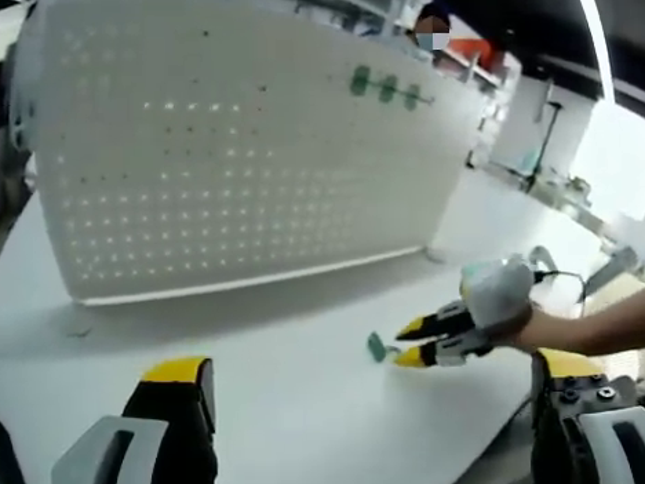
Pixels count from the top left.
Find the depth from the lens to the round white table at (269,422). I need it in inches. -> The depth is 10.4 inches.
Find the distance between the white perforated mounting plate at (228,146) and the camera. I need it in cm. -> It's roughly 31.1 centimetres from the lens.
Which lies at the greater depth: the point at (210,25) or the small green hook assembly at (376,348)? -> The more distant is the small green hook assembly at (376,348).
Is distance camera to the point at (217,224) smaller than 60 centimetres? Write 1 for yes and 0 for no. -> 1
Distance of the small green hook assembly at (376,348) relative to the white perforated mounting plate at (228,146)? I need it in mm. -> Estimated: 311 millimetres.
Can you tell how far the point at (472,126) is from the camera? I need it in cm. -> Depth: 50.4 centimetres.
